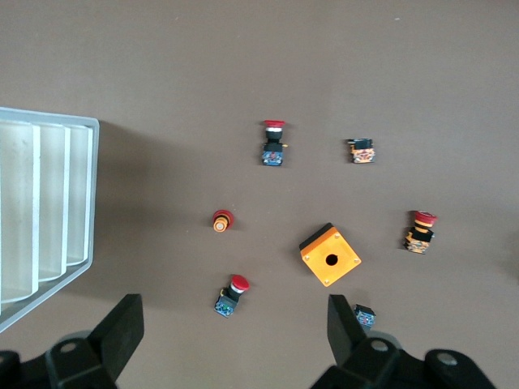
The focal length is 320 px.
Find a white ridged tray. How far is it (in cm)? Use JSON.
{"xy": [45, 211], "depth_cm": 47.4}
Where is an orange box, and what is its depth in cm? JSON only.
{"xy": [330, 254], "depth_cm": 54.3}
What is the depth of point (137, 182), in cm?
58.7
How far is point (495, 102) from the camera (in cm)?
55.1
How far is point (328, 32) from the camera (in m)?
0.532
